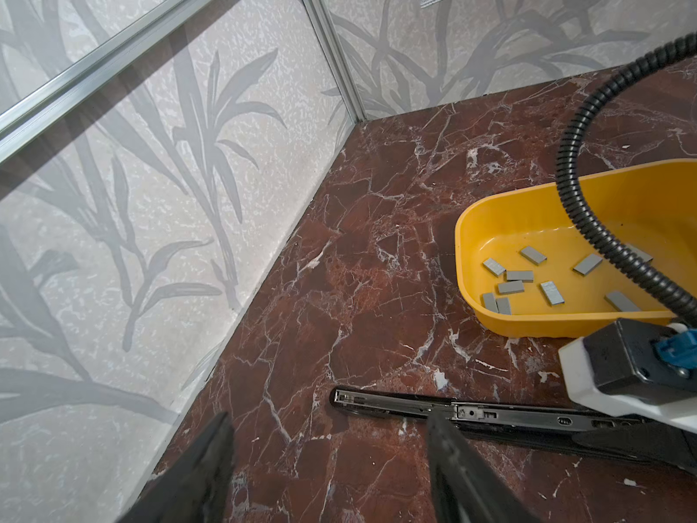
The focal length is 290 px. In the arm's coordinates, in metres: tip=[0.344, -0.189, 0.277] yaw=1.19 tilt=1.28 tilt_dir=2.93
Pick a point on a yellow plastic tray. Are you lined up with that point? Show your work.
Yellow plastic tray: pixel (674, 205)
Where the gripper would land if lowered vertically: (468, 516)
Offset right in the picture ~ 0.289 m
Offset up in the picture ~ 0.227 m
Picture right, in the arm's axes = (cos(yaw), sin(yaw)) = (cos(1.19), sin(1.19)) = (0.372, 0.928)
Picture up, in the arm's axes = (-sin(yaw), cos(yaw)) = (-0.928, 0.372)
Move = offset right * picture right + offset up * picture up = 0.289 * (0.372, 0.928) + 0.227 * (-0.928, 0.372) = (-0.103, 0.353) m
Target = tip + move = (0.344, -0.189) + (-0.103, 0.353) = (0.241, 0.164) m
Distance to move = sqrt((-0.103)**2 + 0.353**2) = 0.368 m
Lined up (within 0.02 m)? 0.368 >= 0.02, so no
